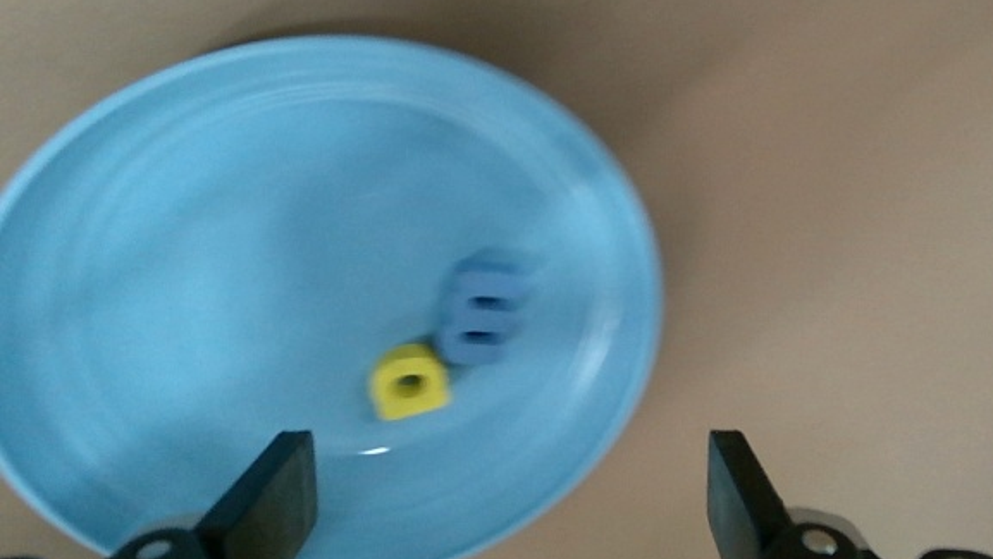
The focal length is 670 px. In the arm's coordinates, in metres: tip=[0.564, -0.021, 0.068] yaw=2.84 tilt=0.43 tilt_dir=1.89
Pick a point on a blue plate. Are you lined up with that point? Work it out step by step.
Blue plate: at (259, 219)
Where the gripper would land: (471, 297)
Offset right in the picture ≈ -0.061 m
Offset up in the picture ≈ 0.037 m
Picture right, in the arm's axes = (cos(yaw), sin(yaw)) = (cos(2.84), sin(2.84)) = (-0.955, 0.297)
Picture up, in the arm's axes = (-sin(yaw), cos(yaw)) = (-0.297, -0.955)
Move = offset right · picture right + offset up · picture up = -0.061 · (-0.955, 0.297) + 0.037 · (-0.297, -0.955) = (0.047, -0.053) m
Target = tip + move = (0.564, -0.021) + (0.047, -0.053) = (0.611, -0.074) m
Length of the move = √(0.047² + (-0.053)²) = 0.071 m
Lined up (within 0.02 m)? 0.071 ≥ 0.02, so no
